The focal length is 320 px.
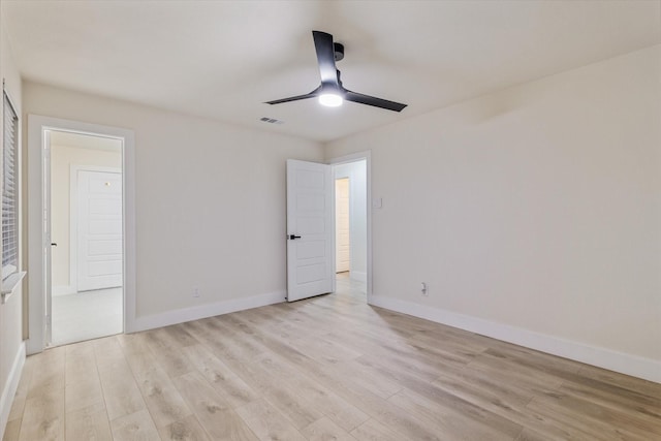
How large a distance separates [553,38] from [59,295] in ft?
23.3

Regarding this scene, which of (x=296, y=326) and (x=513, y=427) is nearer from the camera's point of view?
(x=513, y=427)

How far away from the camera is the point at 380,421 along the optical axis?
192 centimetres

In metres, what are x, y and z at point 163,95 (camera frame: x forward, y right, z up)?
(3.22, -1.69, 1.27)

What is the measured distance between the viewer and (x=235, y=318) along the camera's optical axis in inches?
153

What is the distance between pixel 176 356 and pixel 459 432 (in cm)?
235

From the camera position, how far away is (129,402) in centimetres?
214

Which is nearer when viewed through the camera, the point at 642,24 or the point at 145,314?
the point at 642,24

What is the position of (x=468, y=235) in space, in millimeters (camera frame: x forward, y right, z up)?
(3441, 1497, -168)

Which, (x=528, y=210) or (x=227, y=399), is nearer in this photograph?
(x=227, y=399)

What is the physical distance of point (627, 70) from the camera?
247 centimetres

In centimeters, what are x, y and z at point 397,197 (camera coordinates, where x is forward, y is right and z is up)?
(416, 88, 30)

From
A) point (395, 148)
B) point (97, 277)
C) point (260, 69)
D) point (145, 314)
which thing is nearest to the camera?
point (260, 69)

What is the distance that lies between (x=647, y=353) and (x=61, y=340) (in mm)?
5212

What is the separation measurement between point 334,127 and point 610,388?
382 cm

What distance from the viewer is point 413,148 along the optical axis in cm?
396

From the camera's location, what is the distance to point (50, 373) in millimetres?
2545

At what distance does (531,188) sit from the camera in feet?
9.73

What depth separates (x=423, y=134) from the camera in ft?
12.6

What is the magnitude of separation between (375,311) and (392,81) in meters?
2.78

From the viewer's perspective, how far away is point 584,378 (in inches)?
94.7

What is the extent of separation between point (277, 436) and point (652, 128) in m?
3.36

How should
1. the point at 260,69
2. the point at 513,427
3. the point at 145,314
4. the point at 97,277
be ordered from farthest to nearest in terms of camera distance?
1. the point at 97,277
2. the point at 145,314
3. the point at 260,69
4. the point at 513,427
